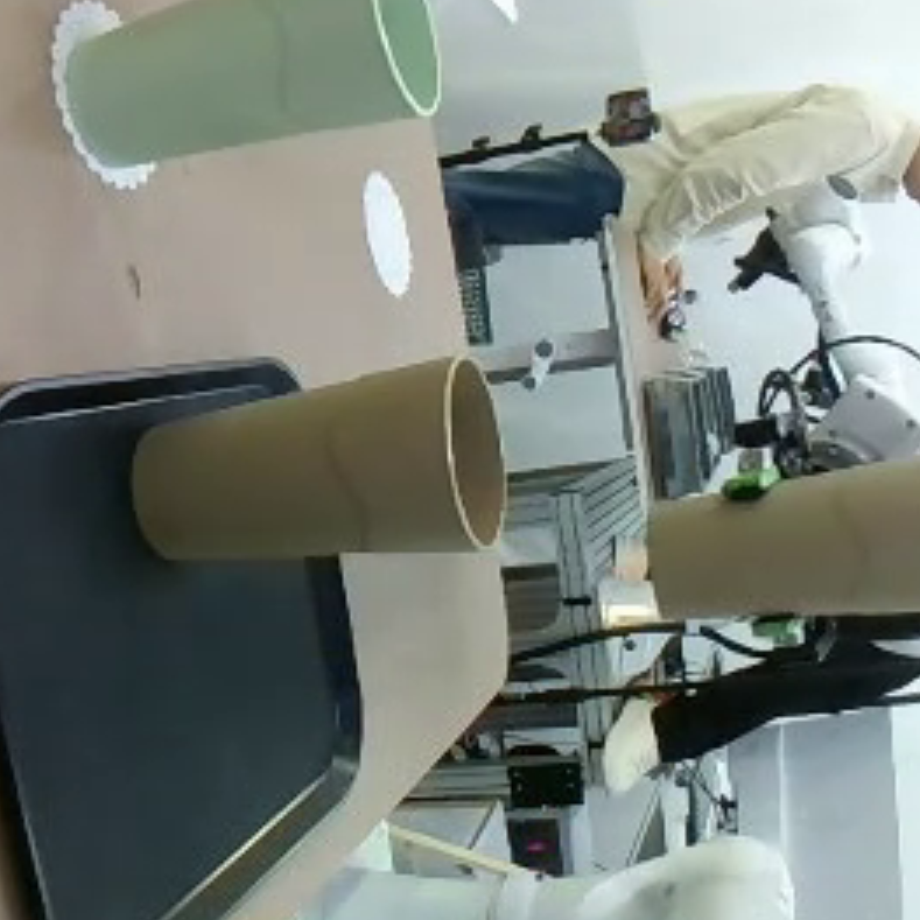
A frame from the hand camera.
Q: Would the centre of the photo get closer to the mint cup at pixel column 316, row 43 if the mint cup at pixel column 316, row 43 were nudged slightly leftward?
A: no
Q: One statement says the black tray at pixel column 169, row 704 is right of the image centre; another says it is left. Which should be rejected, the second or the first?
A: the first
